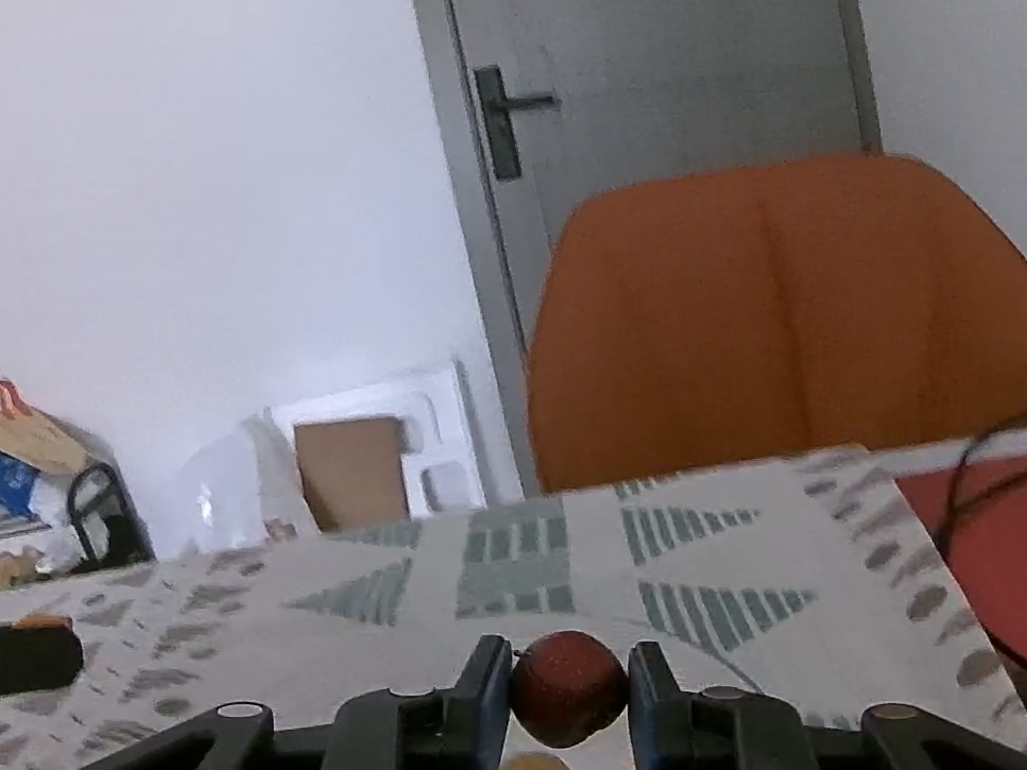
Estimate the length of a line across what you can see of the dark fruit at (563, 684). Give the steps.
Actual span ≈ 1.8 cm
Edge pixels: (534, 643), (597, 731)
Apparent span = √((597 - 534)² + (731 - 643)²) = 108 px
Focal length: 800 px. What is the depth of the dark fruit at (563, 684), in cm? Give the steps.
Depth = focal length · actual span / apparent span = 800 · 1.8 / 108 = 13.3 cm
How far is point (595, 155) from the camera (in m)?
1.50
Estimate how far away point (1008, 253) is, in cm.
60.7
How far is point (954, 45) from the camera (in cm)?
105.3
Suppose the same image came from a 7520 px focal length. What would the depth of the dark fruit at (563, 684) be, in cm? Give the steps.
Depth = focal length · actual span / apparent span = 7520 · 1.8 / 108 = 125.3 cm
